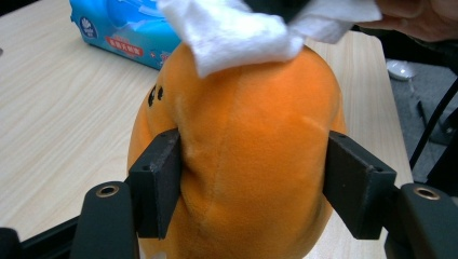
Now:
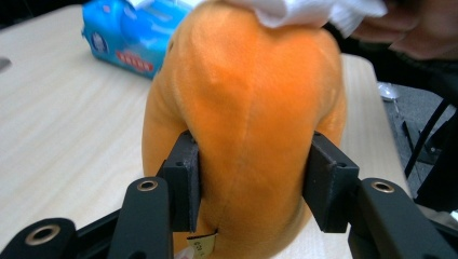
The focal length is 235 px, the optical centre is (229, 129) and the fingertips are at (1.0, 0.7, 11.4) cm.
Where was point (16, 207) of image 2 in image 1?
[4, 199]
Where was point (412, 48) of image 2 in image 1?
[419, 31]
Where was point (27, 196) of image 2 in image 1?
[15, 188]
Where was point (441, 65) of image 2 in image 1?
[452, 46]
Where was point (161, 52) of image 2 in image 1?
[149, 36]
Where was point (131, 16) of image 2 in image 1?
[118, 0]
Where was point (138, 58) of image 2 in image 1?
[128, 43]
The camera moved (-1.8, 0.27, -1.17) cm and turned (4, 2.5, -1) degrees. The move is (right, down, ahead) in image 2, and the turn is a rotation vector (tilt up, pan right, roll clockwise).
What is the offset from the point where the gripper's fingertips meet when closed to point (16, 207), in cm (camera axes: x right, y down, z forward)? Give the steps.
Same point in image 1: (4, 199)
Lens distortion: small
Corrected for the turn = (4, 199) rotated by (-4, -2.5, 1) degrees = (-24, 217)
Shift in x = -24 - 16 = -40 px
Pixels from centre = -24 - 229 = -253 px
Depth = (focal length · move right - pixels from centre · move ahead) / shift = (235 · (-1.8) - (-253) · (-1.17)) / (-40) = (-423 - 296.01) / (-40) = -719.01 / (-40) = 18.0 cm
Right of the camera = (x - centre x) · depth / focal length = (16 - 229) · 18.0 / 235 = -16.3 cm
Down from the camera = (y - centre y) · depth / focal length = (207 - 129) · 18.0 / 235 = 6.0 cm
Offset = (right, down, depth) - fingertips = (-16.3, 6.0, 18.0) - (1.0, 0.7, 11.4) = (-17.3, 5.3, 6.6) cm
Would closing now pinch that exact spot? no
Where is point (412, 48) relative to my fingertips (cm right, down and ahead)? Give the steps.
Same point in image 1: (419, 31)
Lens distortion: small
Corrected for the turn = (419, 31) rotated by (-4, -2.5, 1) degrees = (400, 56)
Shift in x = 400 - 412 = -12 px
Pixels from centre = 400 - 229 = 171 px
Depth = (focal length · move right - pixels from centre · move ahead) / shift = (235 · (-1.8) - 171 · (-1.17)) / (-12) = (-423 - (-200.07)) / (-12) = -222.93 / (-12) = 18.6 cm
Right of the camera ≈ 14.6 cm
Down from the camera ≈ -6.6 cm
Offset = (right, down, depth) - fingertips = (14.6, -6.6, 18.6) - (1.0, 0.7, 11.4) = (13.6, -7.3, 7.2) cm
Would closing now pinch that exact spot? no
